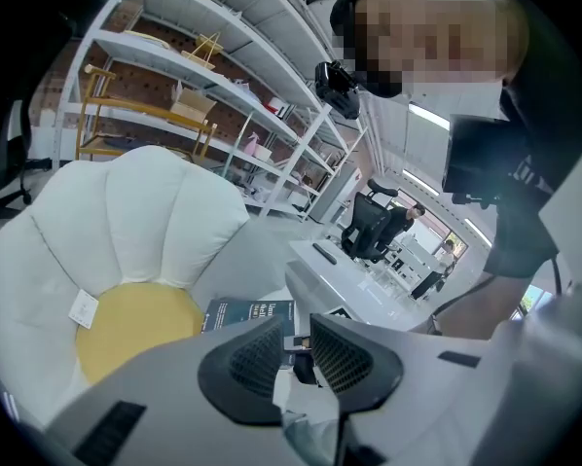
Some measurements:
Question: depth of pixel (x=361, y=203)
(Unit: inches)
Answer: It's roughly 57.5 inches from the lens.

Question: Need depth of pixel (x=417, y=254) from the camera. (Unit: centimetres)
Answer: That's 111.6 centimetres.

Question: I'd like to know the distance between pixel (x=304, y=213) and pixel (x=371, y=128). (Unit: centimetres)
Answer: approx 274.5 centimetres

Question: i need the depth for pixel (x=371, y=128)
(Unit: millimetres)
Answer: I'd estimate 2831 millimetres.

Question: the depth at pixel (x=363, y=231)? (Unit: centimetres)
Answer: About 146.5 centimetres from the camera.

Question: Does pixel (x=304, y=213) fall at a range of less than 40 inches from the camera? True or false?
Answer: false

